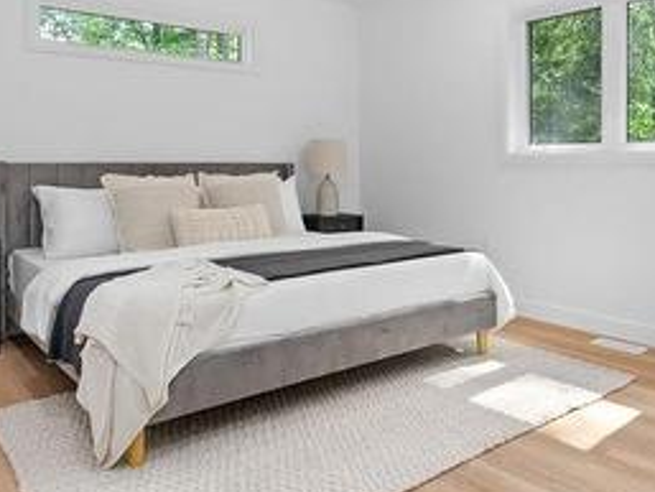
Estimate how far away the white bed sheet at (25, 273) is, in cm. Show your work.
Opposite edges: (41, 248), (8, 290)
Real size ≈ 29.7 cm
Size in the image = √((41 - 8)² + (290 - 248)²) = 53 px
Focal length ≈ 620 px
Depth = focal length × real size / size in the image = 620 × 29.7 / 53 = 347.4 cm
